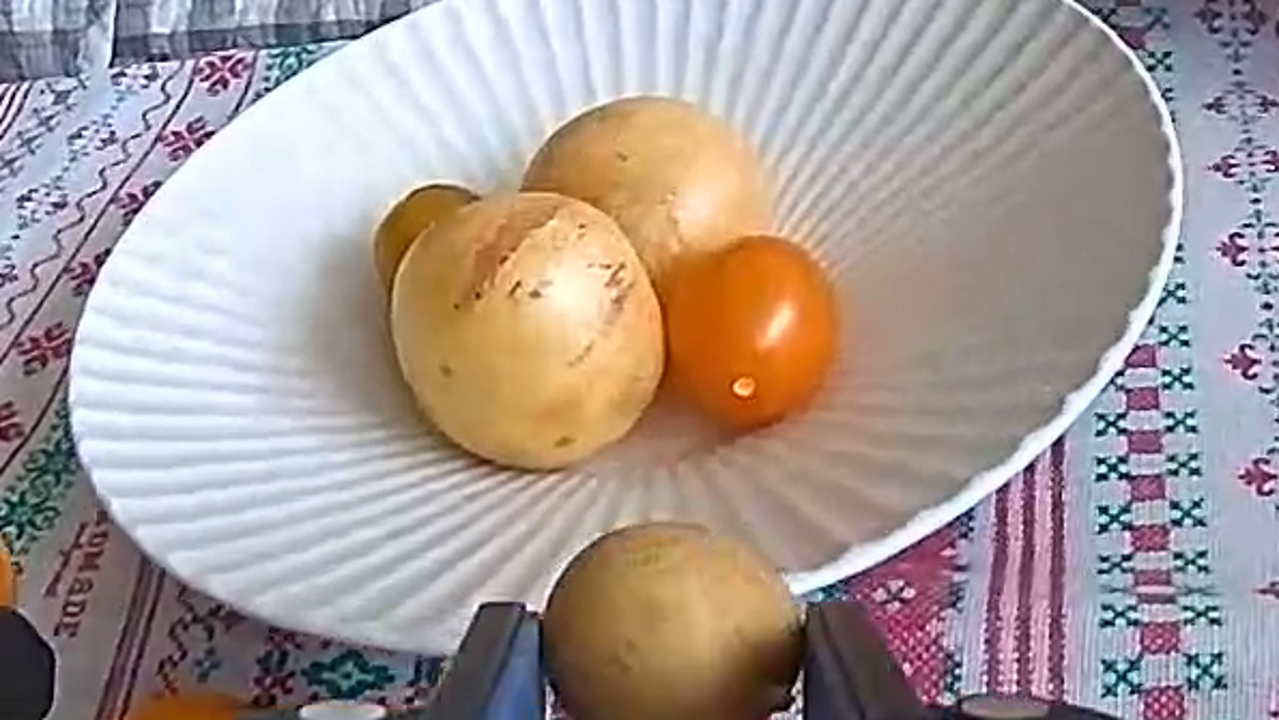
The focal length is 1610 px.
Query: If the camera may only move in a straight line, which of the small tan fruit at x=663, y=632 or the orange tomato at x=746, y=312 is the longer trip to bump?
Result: The orange tomato
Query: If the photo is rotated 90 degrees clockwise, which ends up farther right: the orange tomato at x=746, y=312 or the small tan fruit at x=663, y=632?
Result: The orange tomato
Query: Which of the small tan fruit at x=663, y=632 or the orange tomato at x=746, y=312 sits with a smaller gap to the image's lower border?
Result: The small tan fruit
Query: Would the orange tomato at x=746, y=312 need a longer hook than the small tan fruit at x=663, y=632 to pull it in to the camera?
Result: Yes
